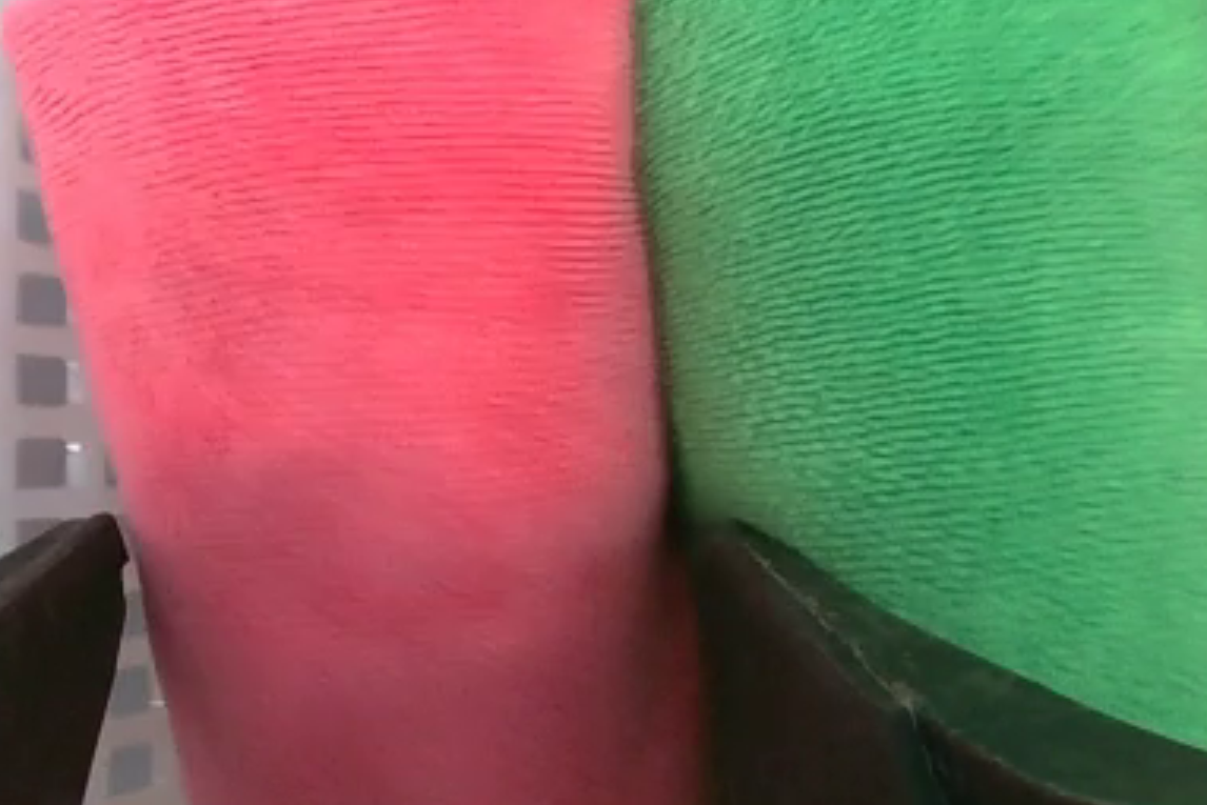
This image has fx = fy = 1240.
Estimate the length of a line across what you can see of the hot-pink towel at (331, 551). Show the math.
Real span ≈ 5.6 cm
Edge pixels: (144, 573), (662, 514)
Span in the image = √((662 − 144)² + (573 − 514)²) = 521 px
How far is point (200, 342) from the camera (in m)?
0.120
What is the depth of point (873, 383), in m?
0.126
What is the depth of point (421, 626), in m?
0.126
